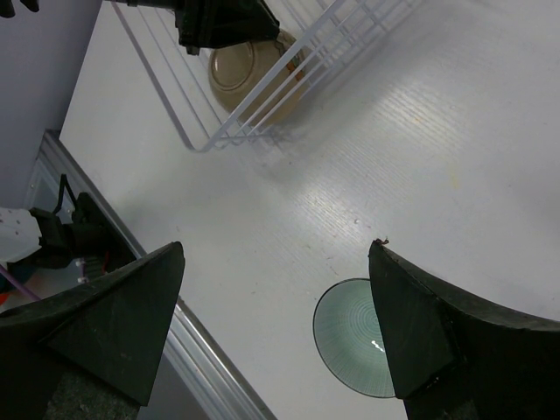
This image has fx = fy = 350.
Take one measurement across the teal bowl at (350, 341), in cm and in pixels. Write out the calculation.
Actual size ≈ 10.4 cm
Edges: (336, 284), (360, 393)
Apparent size = √((360 − 336)² + (393 − 284)²) = 112 px
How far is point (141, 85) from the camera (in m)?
0.567
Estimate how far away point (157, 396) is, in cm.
58.0
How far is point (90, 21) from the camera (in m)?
0.657
